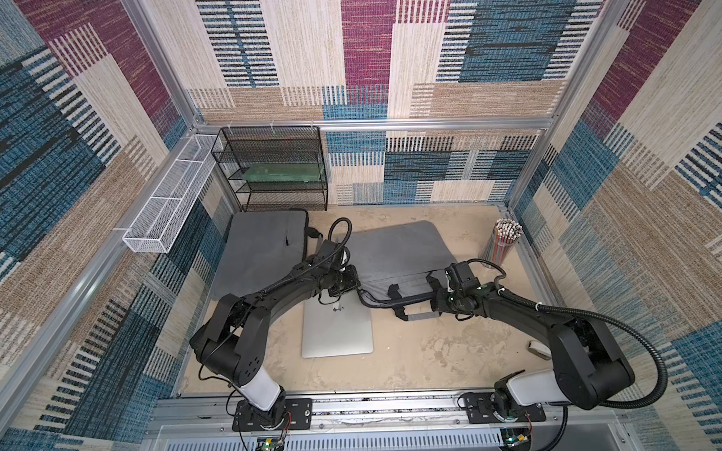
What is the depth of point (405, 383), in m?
0.800
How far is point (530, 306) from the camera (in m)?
0.552
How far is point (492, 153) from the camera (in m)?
1.087
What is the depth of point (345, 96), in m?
0.899
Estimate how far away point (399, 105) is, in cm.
93.0
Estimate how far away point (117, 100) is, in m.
0.661
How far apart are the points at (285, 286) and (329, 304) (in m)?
0.234
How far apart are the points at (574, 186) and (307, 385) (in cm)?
100.7
